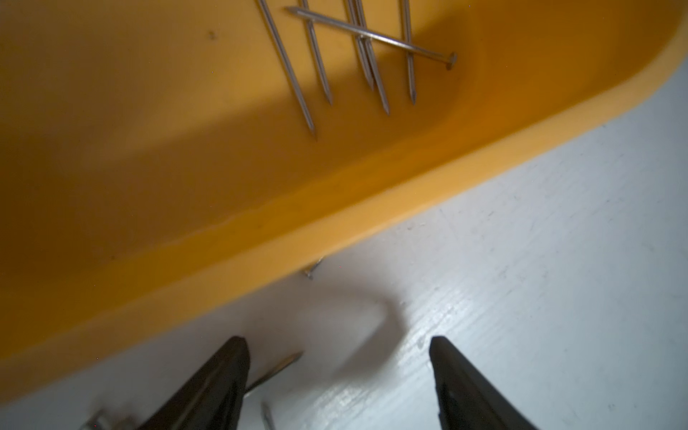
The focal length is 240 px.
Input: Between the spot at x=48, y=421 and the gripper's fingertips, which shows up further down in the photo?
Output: the spot at x=48, y=421
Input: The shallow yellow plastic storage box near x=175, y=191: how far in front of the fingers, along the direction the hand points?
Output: 2.4cm
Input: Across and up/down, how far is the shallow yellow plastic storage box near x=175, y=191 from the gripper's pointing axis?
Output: 6.4cm left and 5.2cm up
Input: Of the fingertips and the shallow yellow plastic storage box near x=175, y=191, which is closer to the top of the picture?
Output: the shallow yellow plastic storage box near x=175, y=191
